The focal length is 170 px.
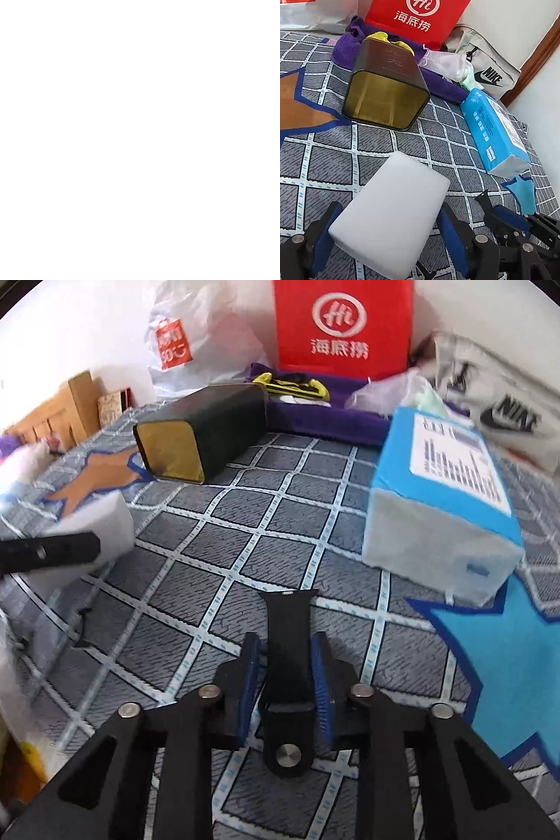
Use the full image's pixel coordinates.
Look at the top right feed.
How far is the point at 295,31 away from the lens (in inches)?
9.71

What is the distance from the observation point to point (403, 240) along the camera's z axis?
0.08 meters

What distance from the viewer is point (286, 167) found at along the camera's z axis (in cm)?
10.1

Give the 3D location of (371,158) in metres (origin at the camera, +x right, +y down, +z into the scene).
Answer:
(-0.045, 0.016, 0.154)

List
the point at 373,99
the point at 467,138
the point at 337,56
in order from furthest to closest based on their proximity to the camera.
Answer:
the point at 467,138, the point at 337,56, the point at 373,99

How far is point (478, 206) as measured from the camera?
193 millimetres

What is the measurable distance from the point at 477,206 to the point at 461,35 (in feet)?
1.59

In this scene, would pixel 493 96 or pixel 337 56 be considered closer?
pixel 337 56

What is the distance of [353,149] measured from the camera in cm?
15.1

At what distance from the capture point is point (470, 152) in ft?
0.85

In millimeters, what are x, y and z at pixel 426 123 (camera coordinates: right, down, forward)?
(10, -23, 240)

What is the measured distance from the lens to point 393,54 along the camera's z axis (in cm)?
19.1

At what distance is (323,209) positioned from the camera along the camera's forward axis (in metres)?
0.10

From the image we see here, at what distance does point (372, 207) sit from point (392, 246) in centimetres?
2.5

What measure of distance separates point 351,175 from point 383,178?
0.04 m

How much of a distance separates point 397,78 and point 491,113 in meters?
0.18

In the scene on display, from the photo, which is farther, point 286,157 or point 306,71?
point 306,71
